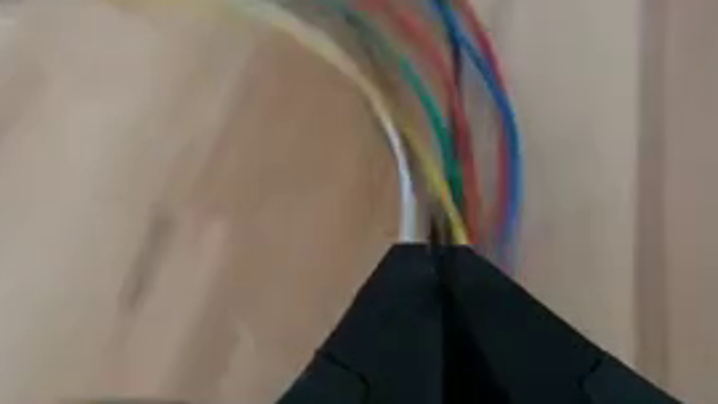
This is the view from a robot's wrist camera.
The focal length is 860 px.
distance camera point (x=328, y=378)
1: 35 mm
2: 70 mm
Answer: 2
Give me the range from the camera to point (x=43, y=360).
1: 176 mm
2: 125 mm
Answer: 1
farther from camera: point (x=437, y=397) or point (x=477, y=190)?
1: point (x=437, y=397)
2: point (x=477, y=190)
Answer: 2
